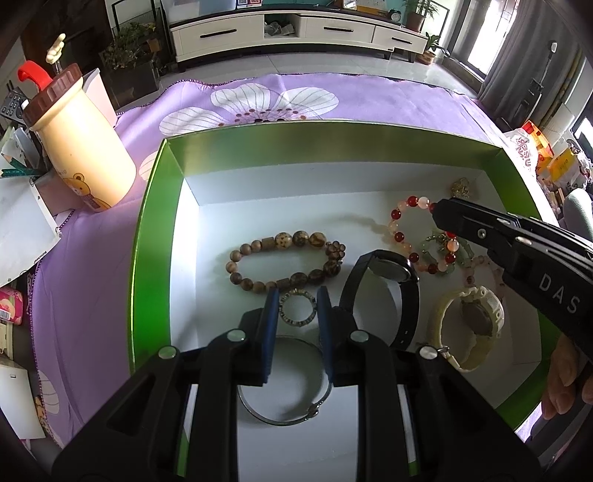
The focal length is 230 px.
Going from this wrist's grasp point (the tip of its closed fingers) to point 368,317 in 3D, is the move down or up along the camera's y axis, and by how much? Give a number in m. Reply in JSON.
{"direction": "down", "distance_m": 0.021}

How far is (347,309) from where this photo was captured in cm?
12.4

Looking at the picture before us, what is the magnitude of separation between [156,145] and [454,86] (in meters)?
2.45

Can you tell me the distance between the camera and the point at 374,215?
0.17 m

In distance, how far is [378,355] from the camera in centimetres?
6.7

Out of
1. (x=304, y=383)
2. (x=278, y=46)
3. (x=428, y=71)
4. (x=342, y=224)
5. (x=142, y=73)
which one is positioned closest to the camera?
(x=304, y=383)

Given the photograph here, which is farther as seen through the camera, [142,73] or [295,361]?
[142,73]

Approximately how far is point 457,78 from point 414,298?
2.88 meters

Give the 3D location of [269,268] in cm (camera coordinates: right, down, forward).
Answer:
(-1.8, 2.2, 15.0)

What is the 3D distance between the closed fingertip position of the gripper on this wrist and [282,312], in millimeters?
16

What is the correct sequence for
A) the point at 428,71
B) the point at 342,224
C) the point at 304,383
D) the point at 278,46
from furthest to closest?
the point at 428,71 > the point at 278,46 > the point at 342,224 > the point at 304,383

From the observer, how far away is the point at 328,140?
0.422 feet

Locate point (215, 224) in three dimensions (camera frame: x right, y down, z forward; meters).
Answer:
(-0.060, -0.008, 0.163)

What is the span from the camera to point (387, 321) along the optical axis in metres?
0.14

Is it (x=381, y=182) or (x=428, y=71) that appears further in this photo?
(x=428, y=71)

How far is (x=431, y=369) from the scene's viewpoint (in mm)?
56

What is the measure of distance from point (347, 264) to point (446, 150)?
120mm

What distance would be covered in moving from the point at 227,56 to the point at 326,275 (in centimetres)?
168.9

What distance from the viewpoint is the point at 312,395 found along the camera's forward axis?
11.6 cm

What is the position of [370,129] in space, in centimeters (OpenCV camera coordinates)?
(4.5, -6.4, 12.3)

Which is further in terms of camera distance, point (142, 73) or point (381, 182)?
point (142, 73)

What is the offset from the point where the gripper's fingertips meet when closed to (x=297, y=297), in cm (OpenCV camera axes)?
(0.1, 0.5, 1.2)

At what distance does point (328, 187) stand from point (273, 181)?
0.143 ft

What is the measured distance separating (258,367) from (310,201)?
131 mm

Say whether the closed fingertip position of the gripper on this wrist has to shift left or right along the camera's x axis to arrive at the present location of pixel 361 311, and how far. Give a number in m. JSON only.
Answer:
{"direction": "right", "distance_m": 0.044}

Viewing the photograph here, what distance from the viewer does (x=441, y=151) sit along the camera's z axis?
14.2 cm

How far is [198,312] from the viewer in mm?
135
